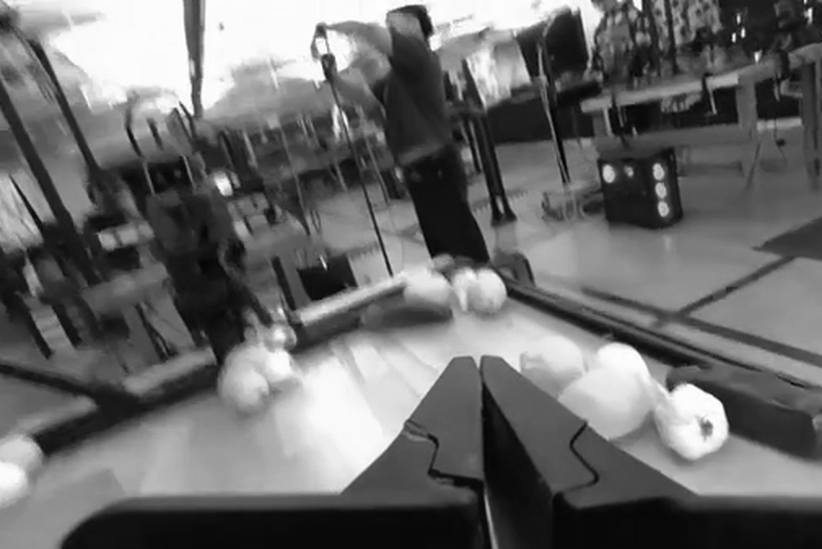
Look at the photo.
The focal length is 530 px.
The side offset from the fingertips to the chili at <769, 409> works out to 21 centimetres to the right.
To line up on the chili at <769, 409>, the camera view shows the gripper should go down.
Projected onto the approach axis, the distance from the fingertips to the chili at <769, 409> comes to 20 centimetres.
